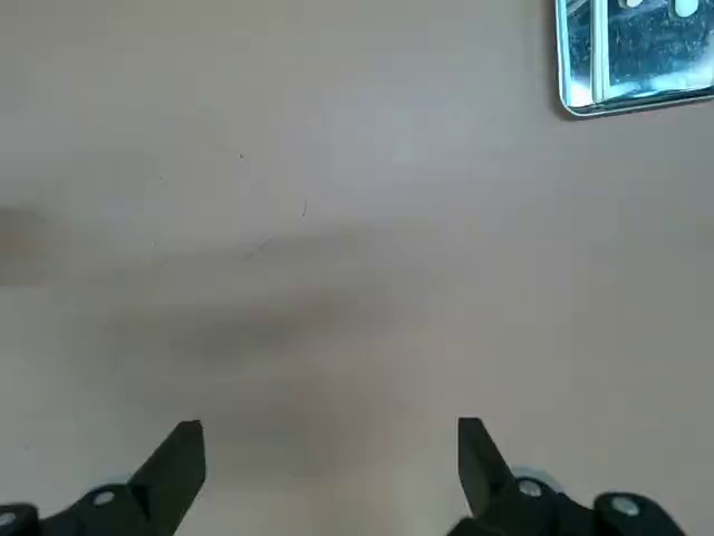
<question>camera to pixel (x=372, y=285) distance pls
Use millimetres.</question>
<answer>The camera is 544 millimetres from pixel (x=372, y=285).</answer>
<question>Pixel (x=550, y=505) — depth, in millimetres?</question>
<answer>The depth is 90 millimetres.</answer>
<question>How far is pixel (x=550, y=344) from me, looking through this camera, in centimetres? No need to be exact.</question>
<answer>That's 55 centimetres.</answer>
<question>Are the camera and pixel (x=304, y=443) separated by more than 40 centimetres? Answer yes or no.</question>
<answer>yes</answer>
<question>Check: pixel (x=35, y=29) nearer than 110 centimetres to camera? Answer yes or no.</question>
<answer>yes</answer>
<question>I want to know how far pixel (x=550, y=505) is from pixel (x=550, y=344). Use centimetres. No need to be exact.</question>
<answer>I'd say 51 centimetres.</answer>
